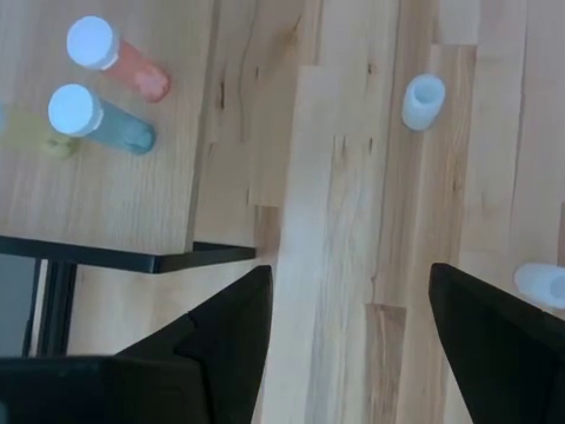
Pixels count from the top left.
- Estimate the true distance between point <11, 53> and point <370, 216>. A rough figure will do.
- 318 mm.
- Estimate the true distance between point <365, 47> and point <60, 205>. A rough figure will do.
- 309 mm.
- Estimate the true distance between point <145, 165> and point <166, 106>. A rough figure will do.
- 42 mm.
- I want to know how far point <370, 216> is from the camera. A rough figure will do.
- 373 mm.
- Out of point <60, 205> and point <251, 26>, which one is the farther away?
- Point <251, 26>.
